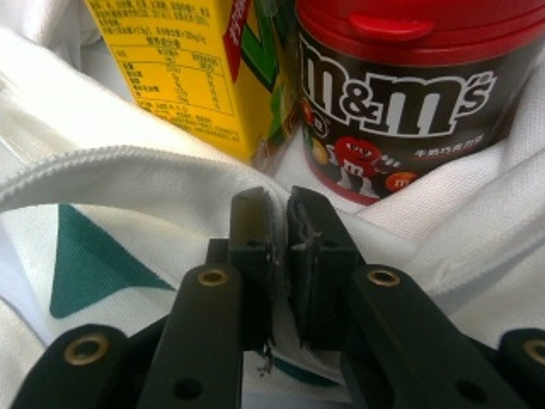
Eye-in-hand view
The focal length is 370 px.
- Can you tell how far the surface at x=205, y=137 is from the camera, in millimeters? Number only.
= 122
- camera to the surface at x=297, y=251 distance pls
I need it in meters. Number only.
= 0.083
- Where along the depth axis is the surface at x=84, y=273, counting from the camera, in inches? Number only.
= 4.2
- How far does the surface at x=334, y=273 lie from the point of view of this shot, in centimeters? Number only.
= 7.5
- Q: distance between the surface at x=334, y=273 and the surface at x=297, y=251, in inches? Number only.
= 0.4
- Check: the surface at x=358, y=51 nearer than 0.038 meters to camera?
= No.
